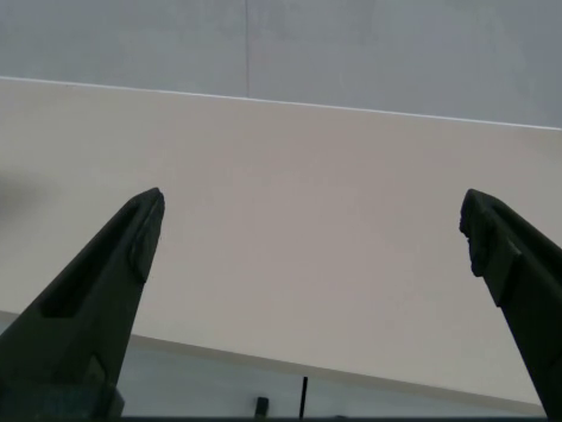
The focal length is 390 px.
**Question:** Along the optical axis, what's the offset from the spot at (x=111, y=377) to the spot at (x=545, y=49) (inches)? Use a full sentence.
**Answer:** Relative to the spot at (x=111, y=377), the spot at (x=545, y=49) is further back by 21.4 inches.

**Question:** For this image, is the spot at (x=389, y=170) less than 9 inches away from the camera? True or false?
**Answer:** false

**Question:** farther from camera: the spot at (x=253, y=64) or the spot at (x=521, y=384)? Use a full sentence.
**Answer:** Of the pair the spot at (x=253, y=64) and the spot at (x=521, y=384), the one farther out is the spot at (x=253, y=64).

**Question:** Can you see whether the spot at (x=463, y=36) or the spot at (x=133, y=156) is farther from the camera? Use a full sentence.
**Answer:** Out of the spot at (x=463, y=36) and the spot at (x=133, y=156), the one further from the camera is the spot at (x=463, y=36).

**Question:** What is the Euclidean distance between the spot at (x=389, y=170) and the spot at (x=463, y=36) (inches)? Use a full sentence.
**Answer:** The 3D distance between the spot at (x=389, y=170) and the spot at (x=463, y=36) comes to 12.1 inches.

